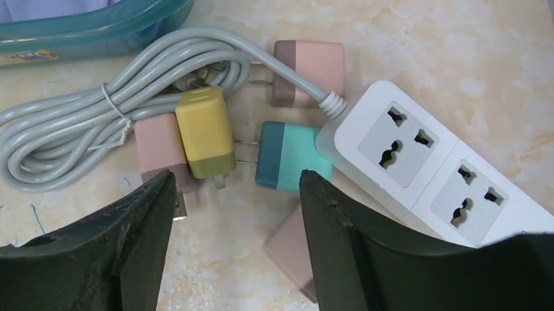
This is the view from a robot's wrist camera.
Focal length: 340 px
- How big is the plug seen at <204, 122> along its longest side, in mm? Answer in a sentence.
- End to end, the plug seen at <204, 122> spans about 63 millimeters.
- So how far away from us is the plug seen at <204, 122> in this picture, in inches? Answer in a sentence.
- The distance from the camera to the plug seen at <204, 122> is 7.3 inches.
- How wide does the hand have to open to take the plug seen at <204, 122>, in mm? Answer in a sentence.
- Width-wise, the plug seen at <204, 122> comes in at 27 millimeters.
